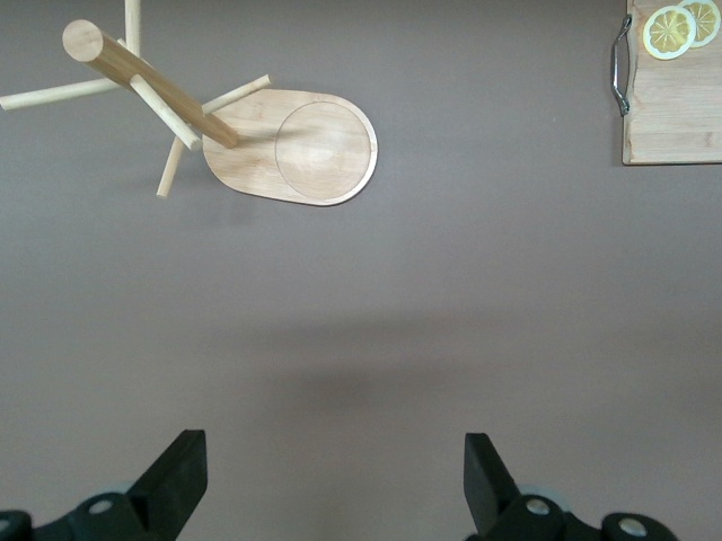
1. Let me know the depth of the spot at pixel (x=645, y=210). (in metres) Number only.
0.559
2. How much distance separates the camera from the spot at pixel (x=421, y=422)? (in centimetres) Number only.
58.8
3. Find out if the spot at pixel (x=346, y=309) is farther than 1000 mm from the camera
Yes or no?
No
